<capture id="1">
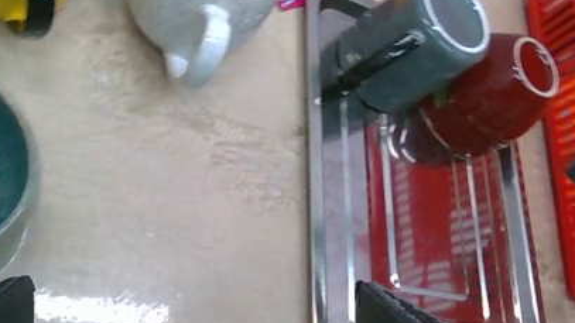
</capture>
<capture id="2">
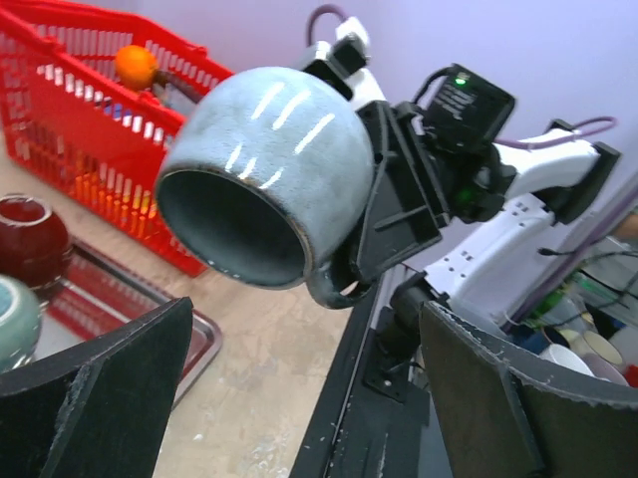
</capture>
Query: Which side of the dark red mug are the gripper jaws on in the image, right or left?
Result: right
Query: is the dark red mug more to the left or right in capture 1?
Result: right
